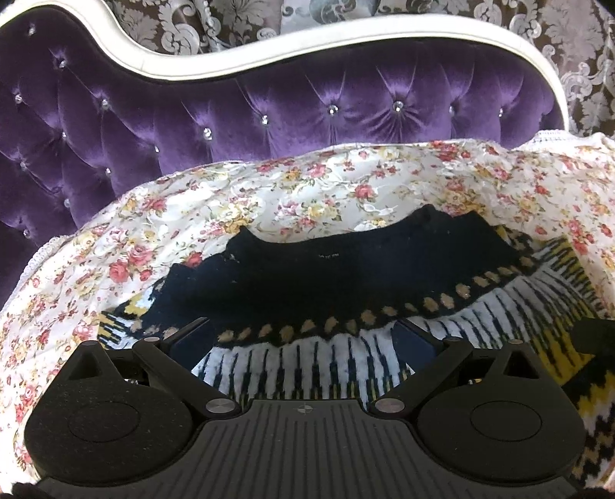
Q1. Estimate the distance between the camera and the spot at x=210, y=242. In centimeters, please.
A1. Around 27.1 cm.

Q2. At which pixel can you see the purple tufted headboard, and how far away, in centimeters?
A2. x=269, y=111, 36.2 cm

Q3. The spot at x=333, y=149 vs the floral bedspread at x=200, y=215, which is nearer the lens?
A3. The floral bedspread at x=200, y=215.

Q4. Distance of the spot at x=420, y=433 from the lens, in centimeters?
A4. Around 4.9 cm.

